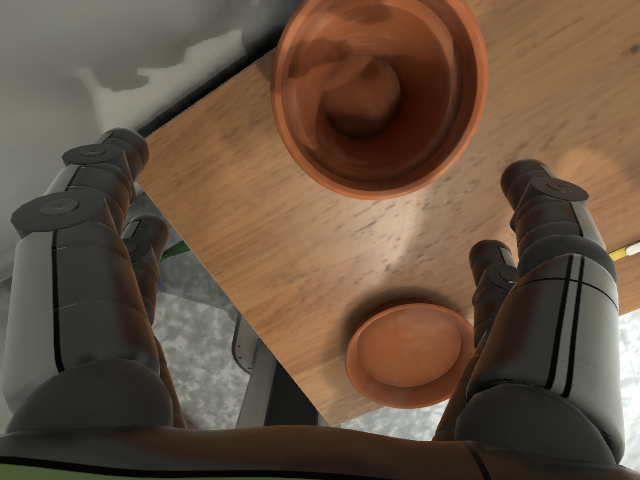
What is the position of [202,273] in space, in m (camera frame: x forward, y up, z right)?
(1.300, -0.132, -0.462)

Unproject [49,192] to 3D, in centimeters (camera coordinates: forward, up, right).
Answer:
(8.1, 1.2, -6.6)

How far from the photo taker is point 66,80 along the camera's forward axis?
0.536 feet

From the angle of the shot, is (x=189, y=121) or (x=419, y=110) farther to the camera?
(x=189, y=121)

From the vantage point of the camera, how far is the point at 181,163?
12.53 inches

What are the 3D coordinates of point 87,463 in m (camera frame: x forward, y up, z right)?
(0.031, -0.021, -0.022)

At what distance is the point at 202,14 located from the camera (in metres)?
0.182

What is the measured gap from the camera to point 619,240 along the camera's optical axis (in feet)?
1.105

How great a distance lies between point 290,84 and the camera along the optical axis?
20.9 centimetres

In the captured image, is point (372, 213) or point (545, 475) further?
point (372, 213)

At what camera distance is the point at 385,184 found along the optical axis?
22.1cm

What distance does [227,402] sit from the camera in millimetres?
1562

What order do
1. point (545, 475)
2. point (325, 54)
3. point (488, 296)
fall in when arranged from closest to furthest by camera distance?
point (545, 475) < point (488, 296) < point (325, 54)

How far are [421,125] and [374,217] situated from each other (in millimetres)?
112

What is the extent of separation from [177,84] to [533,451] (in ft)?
1.015

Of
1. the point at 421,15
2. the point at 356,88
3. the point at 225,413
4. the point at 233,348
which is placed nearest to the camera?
the point at 421,15

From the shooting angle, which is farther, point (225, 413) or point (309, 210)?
point (225, 413)

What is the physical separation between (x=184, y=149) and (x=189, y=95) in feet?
0.181

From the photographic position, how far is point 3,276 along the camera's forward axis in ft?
3.250

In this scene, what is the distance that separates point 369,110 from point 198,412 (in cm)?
172.8

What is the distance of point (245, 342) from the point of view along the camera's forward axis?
3.643 ft

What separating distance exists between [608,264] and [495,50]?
0.275m

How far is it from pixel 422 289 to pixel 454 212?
92 millimetres
